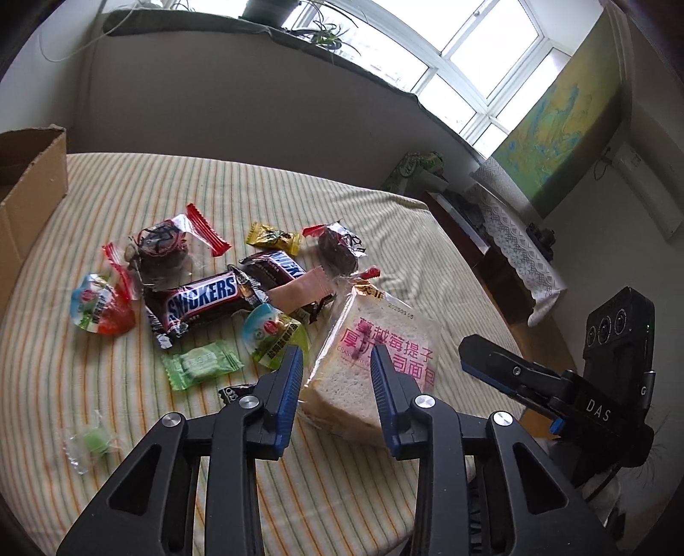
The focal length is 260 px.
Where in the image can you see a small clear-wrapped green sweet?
[92, 443]

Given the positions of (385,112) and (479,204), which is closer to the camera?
(385,112)

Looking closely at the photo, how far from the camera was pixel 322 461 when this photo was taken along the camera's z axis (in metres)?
0.138

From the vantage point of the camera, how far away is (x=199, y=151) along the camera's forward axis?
0.588 meters

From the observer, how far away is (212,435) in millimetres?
64

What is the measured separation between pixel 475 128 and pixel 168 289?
2.370 metres

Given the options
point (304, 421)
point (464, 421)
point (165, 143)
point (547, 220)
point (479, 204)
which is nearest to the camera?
point (464, 421)

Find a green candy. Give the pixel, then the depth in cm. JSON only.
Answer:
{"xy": [201, 364], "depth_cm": 13.6}

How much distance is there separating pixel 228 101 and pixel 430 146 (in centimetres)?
74.4

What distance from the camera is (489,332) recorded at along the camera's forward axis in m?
0.333

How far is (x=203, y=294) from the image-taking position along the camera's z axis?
0.493ft

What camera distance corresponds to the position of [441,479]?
0.046m

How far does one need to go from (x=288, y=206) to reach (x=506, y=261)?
4.305 feet

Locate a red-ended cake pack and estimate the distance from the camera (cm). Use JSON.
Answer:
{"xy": [165, 248], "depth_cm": 14.6}

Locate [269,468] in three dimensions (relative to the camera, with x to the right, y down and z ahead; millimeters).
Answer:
(-38, 105, 121)

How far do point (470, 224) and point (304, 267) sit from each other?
38.61 inches

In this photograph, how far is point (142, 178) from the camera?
19.4 cm

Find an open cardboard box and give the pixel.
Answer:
(26,193)

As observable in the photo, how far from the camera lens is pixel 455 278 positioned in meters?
0.381

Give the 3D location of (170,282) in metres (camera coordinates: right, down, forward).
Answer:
(-0.118, -0.002, 0.160)

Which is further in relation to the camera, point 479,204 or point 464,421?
point 479,204
